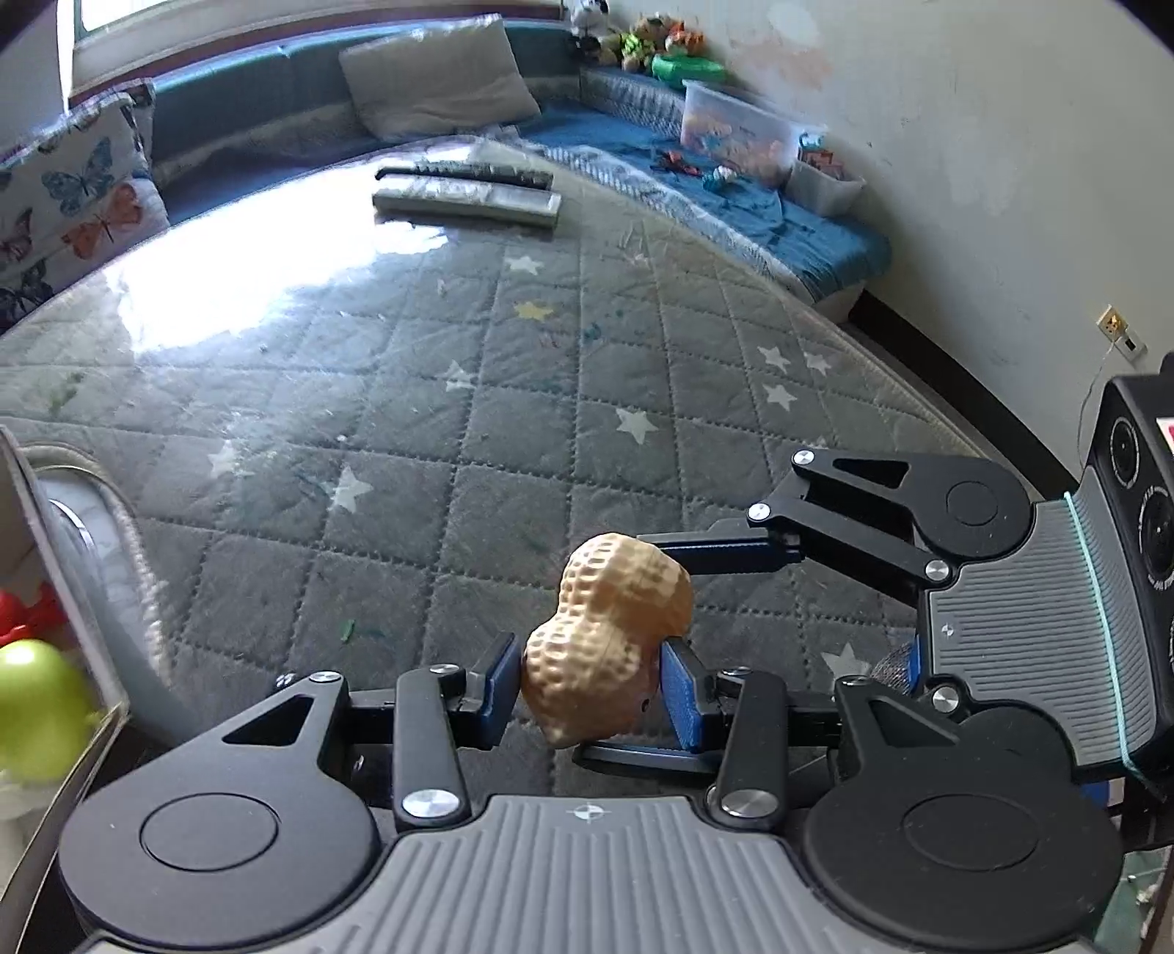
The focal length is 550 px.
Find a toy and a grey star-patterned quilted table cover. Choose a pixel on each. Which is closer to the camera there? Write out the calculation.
Toy: at (588, 664), depth ~ 15.3 cm
Grey star-patterned quilted table cover: at (365, 432), depth ~ 24.7 cm
Comparison: 15.3 < 24.7
Answer: toy
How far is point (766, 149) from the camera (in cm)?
133.8
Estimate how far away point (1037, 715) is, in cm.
9.8
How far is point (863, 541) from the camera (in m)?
0.152
